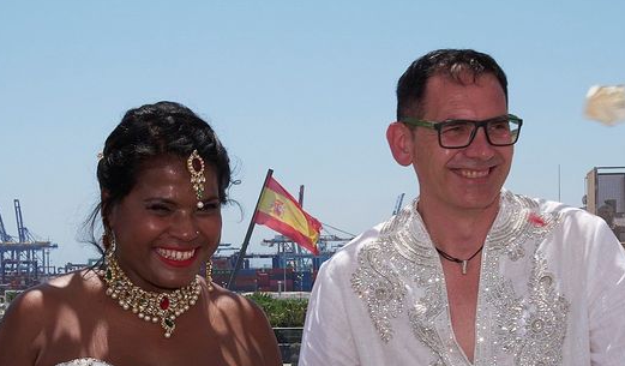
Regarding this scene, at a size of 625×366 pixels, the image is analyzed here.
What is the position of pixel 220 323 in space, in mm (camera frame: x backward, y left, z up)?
(-2436, 204, -310)

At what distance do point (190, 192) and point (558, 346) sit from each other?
0.88 metres

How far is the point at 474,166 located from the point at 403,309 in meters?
0.36

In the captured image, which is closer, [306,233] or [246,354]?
[246,354]

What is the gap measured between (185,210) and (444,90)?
640mm

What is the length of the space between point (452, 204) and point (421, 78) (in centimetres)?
29

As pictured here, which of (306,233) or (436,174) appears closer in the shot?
(436,174)

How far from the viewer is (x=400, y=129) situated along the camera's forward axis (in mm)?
2562

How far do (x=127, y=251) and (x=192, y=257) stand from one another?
0.45 ft

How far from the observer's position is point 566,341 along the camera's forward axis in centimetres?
243

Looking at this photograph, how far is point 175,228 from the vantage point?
7.44 ft

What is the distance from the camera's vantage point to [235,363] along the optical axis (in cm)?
239

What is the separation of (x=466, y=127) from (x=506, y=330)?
0.46 metres

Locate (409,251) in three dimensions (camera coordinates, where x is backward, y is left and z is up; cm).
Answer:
(-257, -23, -16)

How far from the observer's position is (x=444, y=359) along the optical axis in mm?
2431

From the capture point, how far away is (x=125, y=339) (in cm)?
233

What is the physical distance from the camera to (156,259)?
7.52 ft

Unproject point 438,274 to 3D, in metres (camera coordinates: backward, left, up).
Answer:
(-2.53, -0.29, -0.21)

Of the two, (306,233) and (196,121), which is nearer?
(196,121)

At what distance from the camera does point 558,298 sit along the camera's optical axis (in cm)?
246

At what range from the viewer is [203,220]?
2.29 metres
